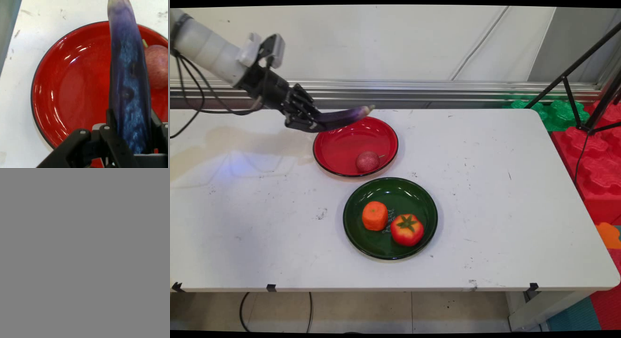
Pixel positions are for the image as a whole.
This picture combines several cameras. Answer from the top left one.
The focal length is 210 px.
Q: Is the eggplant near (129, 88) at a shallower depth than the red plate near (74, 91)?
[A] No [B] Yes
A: B
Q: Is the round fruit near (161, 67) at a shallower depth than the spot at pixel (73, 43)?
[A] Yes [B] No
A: A
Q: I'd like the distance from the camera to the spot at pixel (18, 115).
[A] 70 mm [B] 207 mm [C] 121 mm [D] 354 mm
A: D
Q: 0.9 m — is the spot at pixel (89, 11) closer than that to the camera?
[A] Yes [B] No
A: A
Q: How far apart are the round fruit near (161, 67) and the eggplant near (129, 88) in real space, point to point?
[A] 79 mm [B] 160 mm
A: B
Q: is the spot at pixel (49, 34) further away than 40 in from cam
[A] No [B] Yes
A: A
